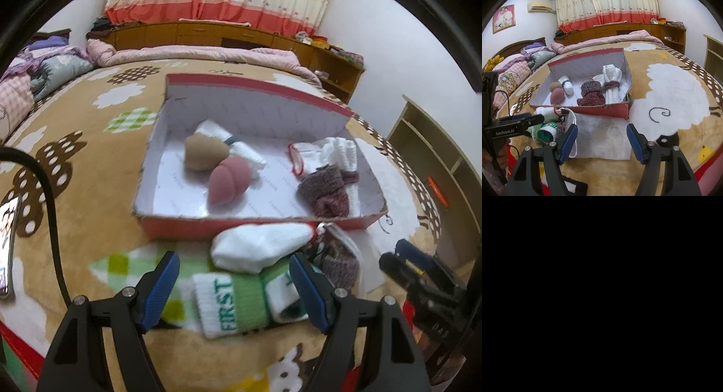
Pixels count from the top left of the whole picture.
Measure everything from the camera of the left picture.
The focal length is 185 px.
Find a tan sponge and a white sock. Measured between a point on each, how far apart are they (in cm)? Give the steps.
Tan sponge: pixel (203, 151), depth ≈ 18.0 cm
White sock: pixel (260, 246), depth ≈ 11.6 cm
Offset across the image ≈ 9.4 cm
Depth offset = 18.0 − 11.6 = 6.4 cm
Total distance = √(offset across the image² + depth offset²) = √(9.4² + 6.4²) = 11.4 cm
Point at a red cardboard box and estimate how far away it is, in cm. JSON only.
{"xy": [186, 228], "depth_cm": 14.0}
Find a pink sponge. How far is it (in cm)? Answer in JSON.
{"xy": [229, 183], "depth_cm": 16.9}
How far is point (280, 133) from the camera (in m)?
0.264
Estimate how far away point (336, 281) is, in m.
0.124
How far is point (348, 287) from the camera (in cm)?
12.3
